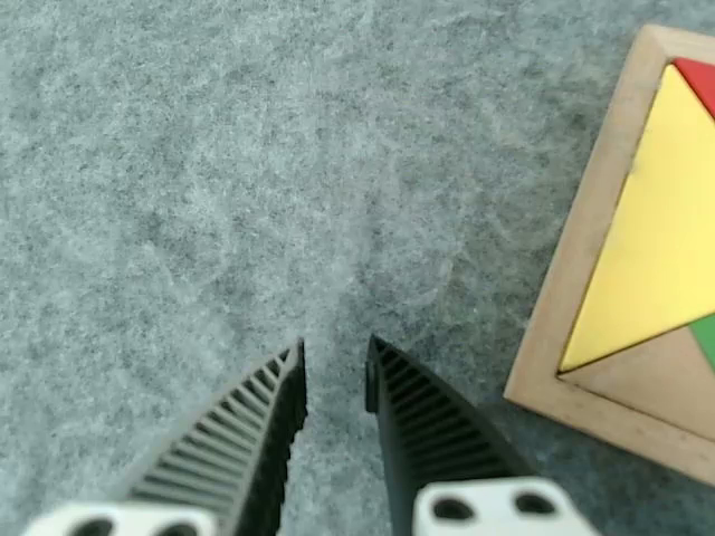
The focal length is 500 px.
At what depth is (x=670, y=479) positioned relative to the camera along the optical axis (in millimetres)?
127

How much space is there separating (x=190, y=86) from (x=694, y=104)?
155 mm

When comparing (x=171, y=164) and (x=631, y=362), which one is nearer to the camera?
(x=631, y=362)

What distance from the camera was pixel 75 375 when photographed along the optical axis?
0.162m

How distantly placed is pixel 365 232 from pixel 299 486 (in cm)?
7.6

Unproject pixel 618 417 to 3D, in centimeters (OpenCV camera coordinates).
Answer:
(6.4, 3.6, 12.4)

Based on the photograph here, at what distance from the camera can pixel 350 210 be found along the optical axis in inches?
6.16

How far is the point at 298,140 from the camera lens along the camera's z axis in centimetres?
16.4

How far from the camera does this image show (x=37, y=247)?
0.174m

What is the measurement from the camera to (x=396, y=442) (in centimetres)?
9.0

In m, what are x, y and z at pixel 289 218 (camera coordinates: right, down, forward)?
(-0.021, -0.016, 0.160)

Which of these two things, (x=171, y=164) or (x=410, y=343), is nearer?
(x=410, y=343)

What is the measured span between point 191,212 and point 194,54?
2.29 inches

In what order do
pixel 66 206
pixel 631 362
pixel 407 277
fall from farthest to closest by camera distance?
pixel 66 206 > pixel 407 277 > pixel 631 362

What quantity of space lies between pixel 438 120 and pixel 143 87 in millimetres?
105

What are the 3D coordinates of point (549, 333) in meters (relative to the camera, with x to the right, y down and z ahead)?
(0.050, 0.016, 0.130)

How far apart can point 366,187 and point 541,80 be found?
0.061 m

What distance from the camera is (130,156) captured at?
0.174 m

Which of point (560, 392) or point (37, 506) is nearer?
point (560, 392)

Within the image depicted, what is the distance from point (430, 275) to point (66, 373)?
0.394 ft

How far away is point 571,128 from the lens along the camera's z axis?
149mm

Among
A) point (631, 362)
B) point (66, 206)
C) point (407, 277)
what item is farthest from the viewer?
point (66, 206)

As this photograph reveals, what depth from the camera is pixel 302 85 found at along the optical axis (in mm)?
168
